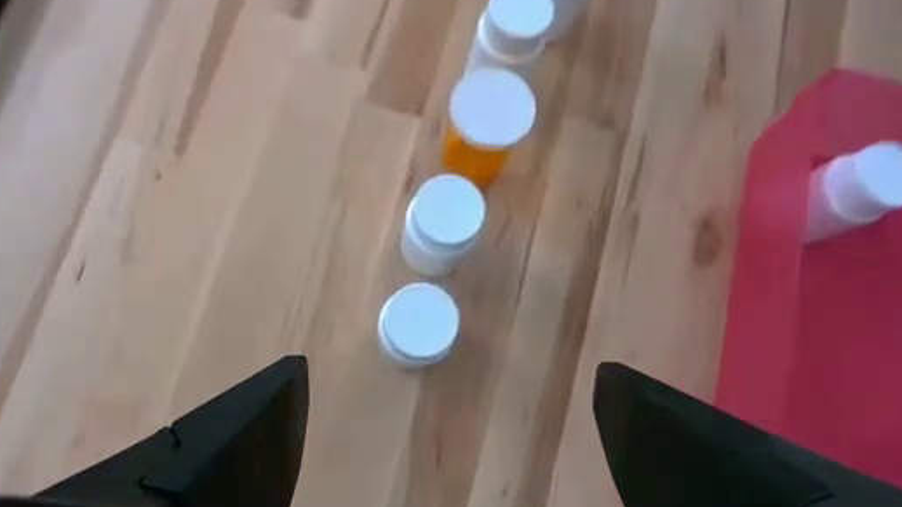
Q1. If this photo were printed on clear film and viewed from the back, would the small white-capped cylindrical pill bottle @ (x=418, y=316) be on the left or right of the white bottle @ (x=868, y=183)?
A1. Right.

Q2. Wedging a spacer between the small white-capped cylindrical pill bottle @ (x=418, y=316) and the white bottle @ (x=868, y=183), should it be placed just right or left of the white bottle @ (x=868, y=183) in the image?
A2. Left.

